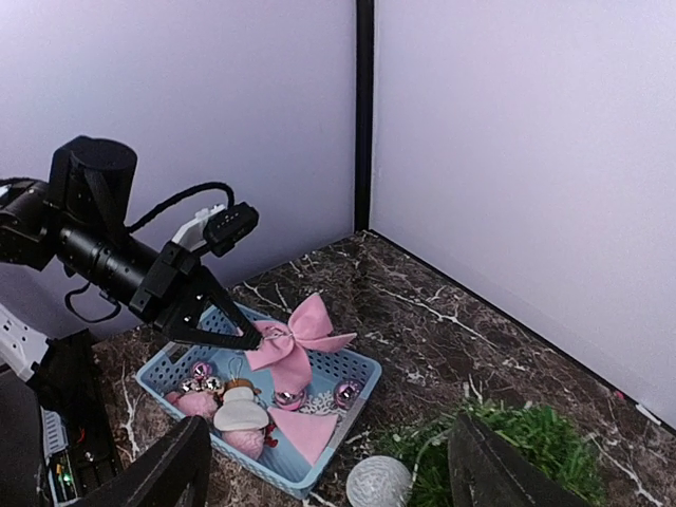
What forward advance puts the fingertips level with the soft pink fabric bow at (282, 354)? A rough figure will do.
Still 7 inches.
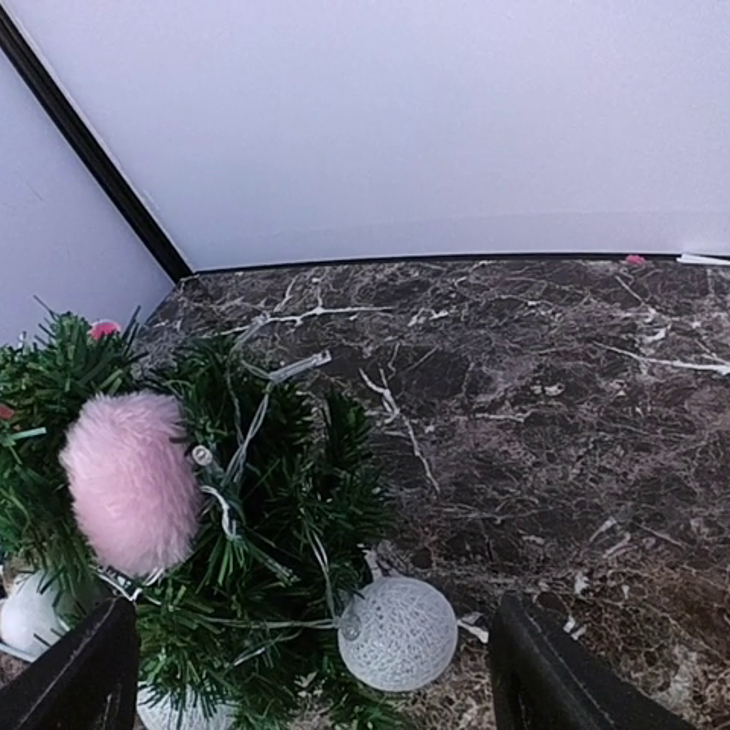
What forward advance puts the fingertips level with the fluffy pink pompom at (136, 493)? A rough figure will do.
Still 2 inches.
